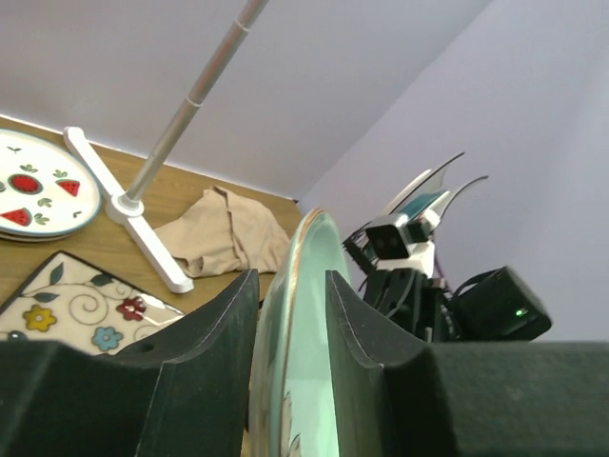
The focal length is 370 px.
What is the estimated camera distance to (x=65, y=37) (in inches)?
22.69

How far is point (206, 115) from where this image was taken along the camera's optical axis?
793 mm

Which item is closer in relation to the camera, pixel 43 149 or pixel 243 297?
pixel 243 297

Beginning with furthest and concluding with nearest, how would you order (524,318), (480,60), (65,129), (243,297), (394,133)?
(394,133) > (480,60) > (65,129) > (524,318) > (243,297)

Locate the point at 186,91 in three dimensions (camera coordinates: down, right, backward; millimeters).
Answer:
(-279, -237, -732)

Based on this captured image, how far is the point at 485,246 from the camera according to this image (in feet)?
2.752

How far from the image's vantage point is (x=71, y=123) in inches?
26.79

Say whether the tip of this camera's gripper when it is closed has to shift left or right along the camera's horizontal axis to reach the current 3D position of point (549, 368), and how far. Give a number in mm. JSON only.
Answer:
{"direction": "right", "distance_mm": 28}

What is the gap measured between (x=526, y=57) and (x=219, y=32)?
664mm

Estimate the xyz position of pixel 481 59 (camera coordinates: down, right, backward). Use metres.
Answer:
(-0.414, 0.415, -0.880)

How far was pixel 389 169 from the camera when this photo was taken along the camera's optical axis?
1009 millimetres

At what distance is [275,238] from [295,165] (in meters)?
0.260

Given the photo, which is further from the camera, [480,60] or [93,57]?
[480,60]

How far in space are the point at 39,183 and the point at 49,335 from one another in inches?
9.80

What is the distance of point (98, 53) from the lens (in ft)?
2.012

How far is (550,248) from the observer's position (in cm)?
76.2

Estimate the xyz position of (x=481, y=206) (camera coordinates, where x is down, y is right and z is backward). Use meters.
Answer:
(-0.062, 0.400, -0.852)

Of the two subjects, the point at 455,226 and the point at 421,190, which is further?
the point at 455,226

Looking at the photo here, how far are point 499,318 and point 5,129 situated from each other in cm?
71.8

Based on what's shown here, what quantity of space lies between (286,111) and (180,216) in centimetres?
35.3

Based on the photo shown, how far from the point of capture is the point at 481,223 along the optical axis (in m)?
0.848

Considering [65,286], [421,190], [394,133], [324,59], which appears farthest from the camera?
[394,133]

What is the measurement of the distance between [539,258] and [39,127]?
0.997 metres

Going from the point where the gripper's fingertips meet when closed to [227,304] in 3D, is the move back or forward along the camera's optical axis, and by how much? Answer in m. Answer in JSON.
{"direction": "back", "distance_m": 0.045}

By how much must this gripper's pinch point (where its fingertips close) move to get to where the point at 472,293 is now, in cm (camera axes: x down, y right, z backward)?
(4.3, 17.4, -22.7)

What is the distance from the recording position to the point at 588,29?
751mm

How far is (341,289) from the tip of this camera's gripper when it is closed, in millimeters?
36
